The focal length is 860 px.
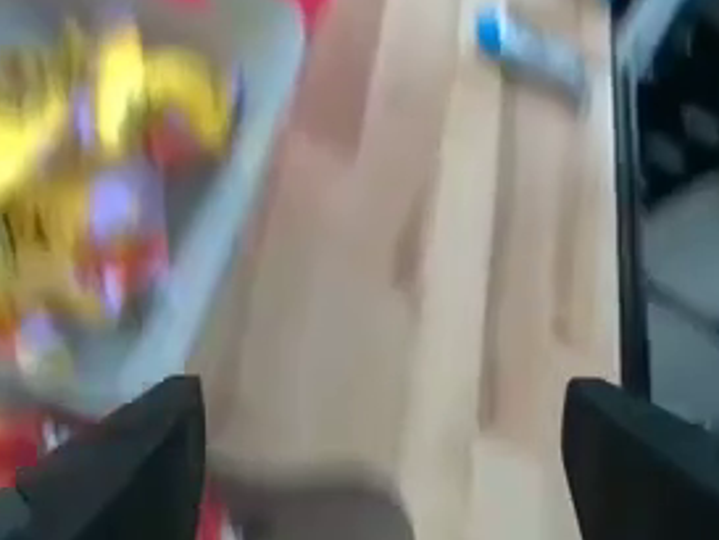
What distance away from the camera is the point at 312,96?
451 mm

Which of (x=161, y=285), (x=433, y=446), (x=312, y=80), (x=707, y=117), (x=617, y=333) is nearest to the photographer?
(x=161, y=285)

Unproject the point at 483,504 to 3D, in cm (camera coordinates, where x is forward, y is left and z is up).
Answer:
(39.4, -5.6, -10.7)

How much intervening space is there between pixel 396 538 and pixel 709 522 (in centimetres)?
30.2

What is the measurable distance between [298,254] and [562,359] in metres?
0.160

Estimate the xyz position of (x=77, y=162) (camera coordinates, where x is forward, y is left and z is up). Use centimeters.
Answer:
(31.7, 10.6, 4.1)

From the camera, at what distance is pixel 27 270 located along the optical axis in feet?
0.962

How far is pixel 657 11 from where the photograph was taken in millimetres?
622

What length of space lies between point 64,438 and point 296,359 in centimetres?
15.0

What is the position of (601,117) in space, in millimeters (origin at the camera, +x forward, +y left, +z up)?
(584, -163, 103)

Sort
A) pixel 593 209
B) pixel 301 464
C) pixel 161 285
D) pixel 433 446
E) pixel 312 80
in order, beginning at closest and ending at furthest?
pixel 161 285, pixel 301 464, pixel 433 446, pixel 312 80, pixel 593 209

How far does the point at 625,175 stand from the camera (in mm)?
570

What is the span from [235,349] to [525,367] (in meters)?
0.163

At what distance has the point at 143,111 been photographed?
320 millimetres

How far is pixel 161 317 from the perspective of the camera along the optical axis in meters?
0.306

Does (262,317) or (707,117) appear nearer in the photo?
(262,317)

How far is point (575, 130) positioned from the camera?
1.841ft

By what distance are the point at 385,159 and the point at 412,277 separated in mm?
70

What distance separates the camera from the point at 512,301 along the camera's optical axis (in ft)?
1.513

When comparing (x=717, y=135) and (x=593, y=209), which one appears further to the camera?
(x=717, y=135)

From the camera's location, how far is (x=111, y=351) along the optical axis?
0.305 m

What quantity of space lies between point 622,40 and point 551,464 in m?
0.345

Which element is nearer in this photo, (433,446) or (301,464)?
(301,464)
